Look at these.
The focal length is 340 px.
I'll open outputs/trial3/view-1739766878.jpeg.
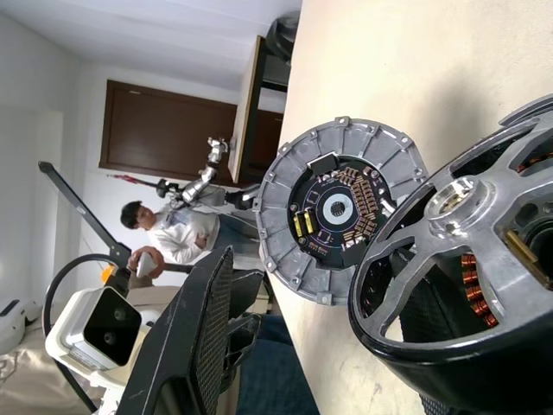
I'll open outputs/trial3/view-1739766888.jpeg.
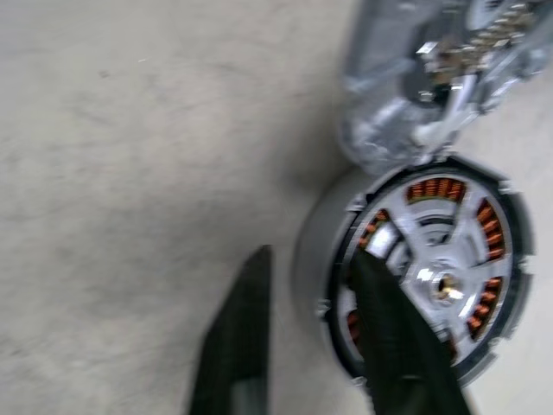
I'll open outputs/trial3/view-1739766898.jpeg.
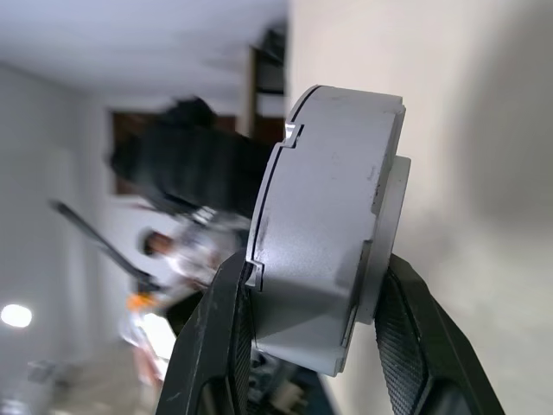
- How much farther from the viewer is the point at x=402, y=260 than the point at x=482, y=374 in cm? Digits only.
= 2.2
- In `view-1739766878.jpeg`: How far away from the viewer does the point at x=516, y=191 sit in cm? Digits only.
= 7.2
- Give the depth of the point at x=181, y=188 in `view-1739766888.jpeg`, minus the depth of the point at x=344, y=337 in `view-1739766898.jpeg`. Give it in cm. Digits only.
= 2.7
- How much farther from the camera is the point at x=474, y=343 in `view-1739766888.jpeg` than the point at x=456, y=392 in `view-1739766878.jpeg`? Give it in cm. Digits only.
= 6.7
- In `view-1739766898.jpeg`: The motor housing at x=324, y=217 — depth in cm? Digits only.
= 7.4
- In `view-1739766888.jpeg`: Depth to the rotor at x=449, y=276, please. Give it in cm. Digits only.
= 11.5
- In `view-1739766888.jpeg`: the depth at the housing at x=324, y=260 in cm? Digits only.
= 10.5
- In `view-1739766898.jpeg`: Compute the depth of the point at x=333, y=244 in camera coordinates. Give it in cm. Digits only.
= 7.3
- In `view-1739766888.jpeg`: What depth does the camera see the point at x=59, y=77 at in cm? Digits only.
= 8.8
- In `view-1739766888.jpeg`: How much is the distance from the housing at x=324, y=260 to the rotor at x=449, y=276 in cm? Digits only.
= 4.5
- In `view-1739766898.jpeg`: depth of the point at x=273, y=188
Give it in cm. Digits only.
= 7.8
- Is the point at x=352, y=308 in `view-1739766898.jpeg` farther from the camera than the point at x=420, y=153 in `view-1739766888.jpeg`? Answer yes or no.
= no
